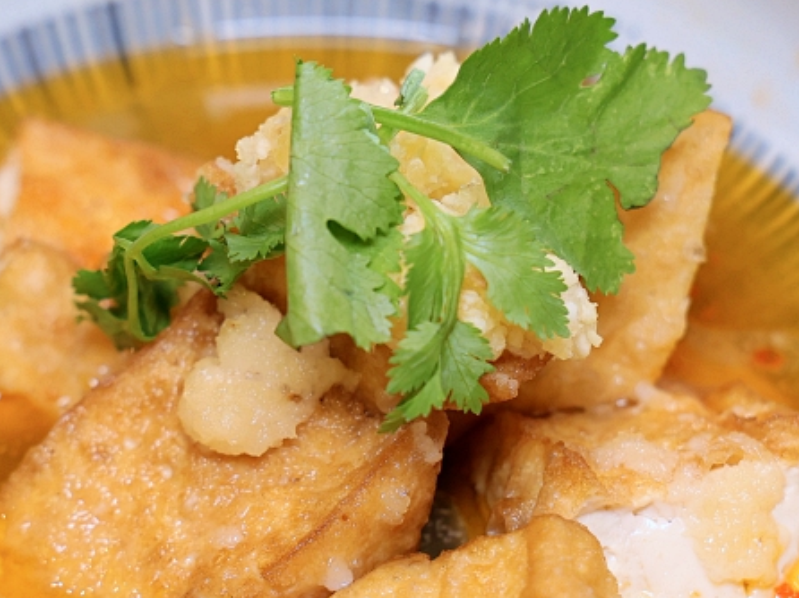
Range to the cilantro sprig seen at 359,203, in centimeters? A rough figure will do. I'd say 20 cm.
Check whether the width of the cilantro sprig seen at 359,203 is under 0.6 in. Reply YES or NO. NO.
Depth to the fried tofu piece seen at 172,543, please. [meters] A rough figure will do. The depth is 0.21 m.
